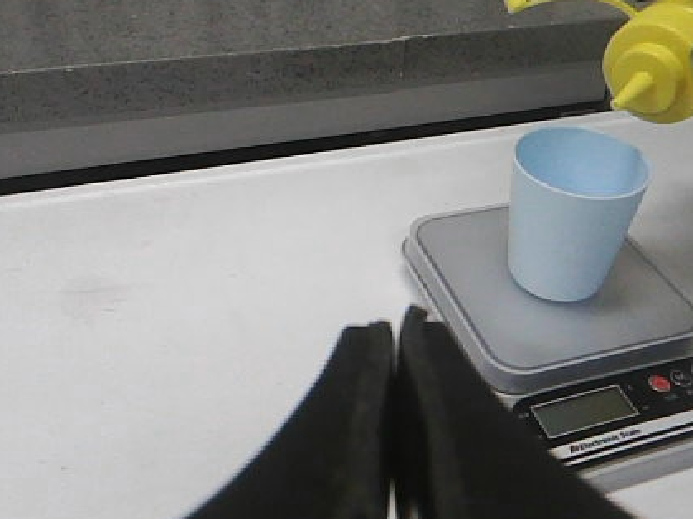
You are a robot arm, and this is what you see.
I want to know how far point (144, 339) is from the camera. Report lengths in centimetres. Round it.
49 cm
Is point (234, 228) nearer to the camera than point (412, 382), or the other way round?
point (412, 382)
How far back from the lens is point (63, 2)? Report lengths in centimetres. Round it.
64 cm
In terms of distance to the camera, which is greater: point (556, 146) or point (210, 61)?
point (210, 61)
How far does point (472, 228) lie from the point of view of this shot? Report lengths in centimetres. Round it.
53 cm
